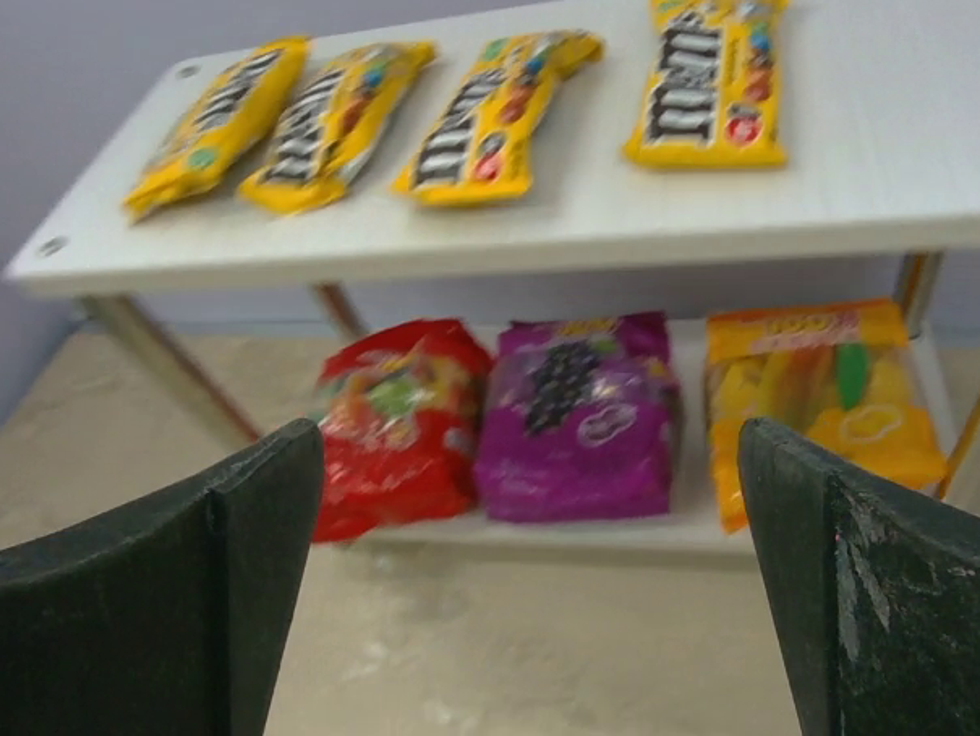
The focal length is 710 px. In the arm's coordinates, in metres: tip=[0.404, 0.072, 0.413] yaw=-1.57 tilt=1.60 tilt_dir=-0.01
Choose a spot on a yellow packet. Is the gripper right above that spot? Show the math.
Yellow packet: pixel (470, 164)
Going straight down, the gripper lands at: (579, 547)
Error right in the picture ≈ -0.035 m
Error up in the picture ≈ 0.157 m
Picture right, in the arm's axes = (cos(yaw), sin(yaw)) = (cos(-1.57), sin(-1.57)) = (0.001, -1.000)
Picture up, in the arm's axes = (-sin(yaw), cos(yaw)) = (1.000, 0.001)
Move = error right × picture right + error up × picture up = -0.035 × (0.001, -1.000) + 0.157 × (1.000, 0.001) = (0.157, 0.035) m
New position = tip + move = (0.404, 0.072) + (0.157, 0.035) = (0.561, 0.107) m
Length of the move = √(0.157² + 0.035²) = 0.161 m
Lined up (within 0.02 m)? 0.161 ≥ 0.02, so no
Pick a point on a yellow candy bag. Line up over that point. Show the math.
Yellow candy bag: pixel (809, 370)
Going straight down, the gripper lands at: (579, 547)
Error right in the picture ≈ 0.121 m
Error up in the picture ≈ 0.204 m
Picture right, in the arm's axes = (cos(yaw), sin(yaw)) = (cos(-1.57), sin(-1.57)) = (0.001, -1.000)
Picture up, in the arm's axes = (-sin(yaw), cos(yaw)) = (1.000, 0.001)
Move = error right × picture right + error up × picture up = 0.121 × (0.001, -1.000) + 0.204 × (1.000, 0.001) = (0.204, -0.121) m
New position = tip + move = (0.404, 0.072) + (0.204, -0.121) = (0.608, -0.049) m
Length of the move = √(0.204² + (-0.121)²) = 0.237 m
Already lined up (within 0.02 m)? 0.237 ≥ 0.02, so no
